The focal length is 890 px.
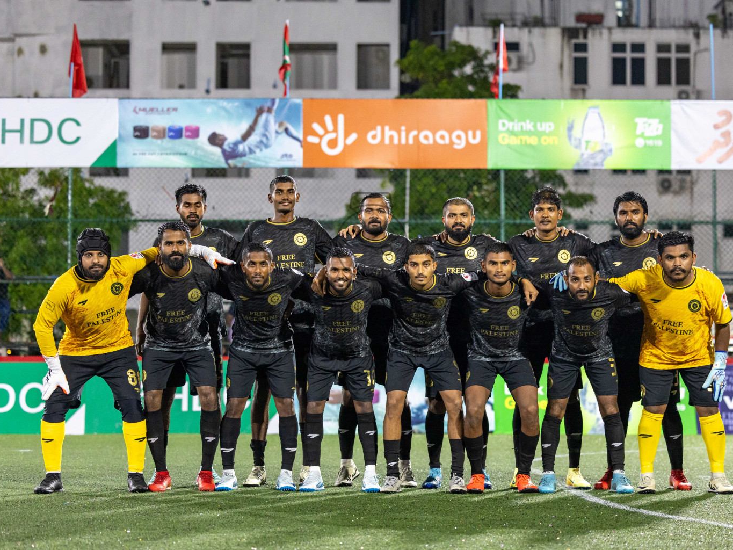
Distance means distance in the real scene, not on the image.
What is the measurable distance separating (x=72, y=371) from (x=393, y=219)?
665cm

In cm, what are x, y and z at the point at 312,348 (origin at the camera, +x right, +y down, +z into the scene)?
(-44, 59, 713)

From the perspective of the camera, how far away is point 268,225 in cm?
769

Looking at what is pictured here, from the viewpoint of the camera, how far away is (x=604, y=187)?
27.4 m

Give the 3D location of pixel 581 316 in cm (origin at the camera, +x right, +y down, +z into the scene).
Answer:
(167, 32, 686)

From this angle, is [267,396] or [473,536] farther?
[267,396]

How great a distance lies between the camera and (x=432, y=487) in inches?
282

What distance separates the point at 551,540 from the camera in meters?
4.94

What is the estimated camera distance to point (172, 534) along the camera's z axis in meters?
5.06

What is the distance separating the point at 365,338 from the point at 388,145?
6.20 metres

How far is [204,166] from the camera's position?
1284 cm

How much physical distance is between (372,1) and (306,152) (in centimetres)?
1839

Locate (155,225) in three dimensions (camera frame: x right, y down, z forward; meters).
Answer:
(-5.06, -1.18, 21.38)

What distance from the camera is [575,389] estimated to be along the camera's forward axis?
727cm

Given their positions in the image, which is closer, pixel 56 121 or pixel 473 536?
pixel 473 536

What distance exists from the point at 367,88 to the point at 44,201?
42.1 ft

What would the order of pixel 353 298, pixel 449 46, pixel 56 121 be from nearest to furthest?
pixel 353 298 < pixel 56 121 < pixel 449 46

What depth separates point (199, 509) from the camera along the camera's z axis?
5921mm

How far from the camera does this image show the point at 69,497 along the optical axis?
259 inches

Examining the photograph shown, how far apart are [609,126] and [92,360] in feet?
28.5

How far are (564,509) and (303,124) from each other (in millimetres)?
8078

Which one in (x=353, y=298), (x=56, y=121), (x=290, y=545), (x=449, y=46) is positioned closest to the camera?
(x=290, y=545)

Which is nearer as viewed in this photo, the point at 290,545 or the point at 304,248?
the point at 290,545
